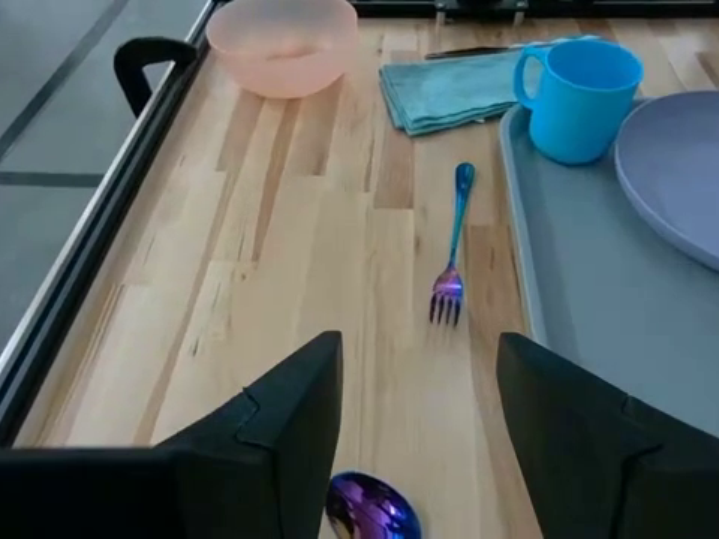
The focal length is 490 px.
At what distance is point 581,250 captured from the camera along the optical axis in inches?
16.15

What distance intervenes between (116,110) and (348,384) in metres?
2.144

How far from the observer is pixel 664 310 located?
36.9 centimetres

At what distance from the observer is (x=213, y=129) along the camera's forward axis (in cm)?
55.2

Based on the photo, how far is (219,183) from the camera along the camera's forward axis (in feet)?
1.628

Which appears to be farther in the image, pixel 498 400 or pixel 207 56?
pixel 207 56

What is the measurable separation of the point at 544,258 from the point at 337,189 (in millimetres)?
206

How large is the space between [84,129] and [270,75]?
180.2cm

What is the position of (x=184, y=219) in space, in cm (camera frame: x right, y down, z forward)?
(-16.4, -4.7, 46.7)

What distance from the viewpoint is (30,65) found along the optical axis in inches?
93.63

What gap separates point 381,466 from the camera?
1.037ft

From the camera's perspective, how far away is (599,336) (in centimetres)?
35.9

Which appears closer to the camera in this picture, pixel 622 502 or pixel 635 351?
pixel 622 502

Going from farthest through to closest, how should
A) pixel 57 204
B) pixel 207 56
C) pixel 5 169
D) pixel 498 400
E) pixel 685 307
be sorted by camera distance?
pixel 5 169, pixel 57 204, pixel 207 56, pixel 685 307, pixel 498 400

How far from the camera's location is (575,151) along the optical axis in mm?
456

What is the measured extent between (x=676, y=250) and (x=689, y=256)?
0.011m

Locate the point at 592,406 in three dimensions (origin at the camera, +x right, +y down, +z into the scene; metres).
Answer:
(0.034, 0.020, 0.069)

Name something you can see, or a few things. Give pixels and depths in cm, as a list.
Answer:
- spoon [373,511]: 27.9 cm
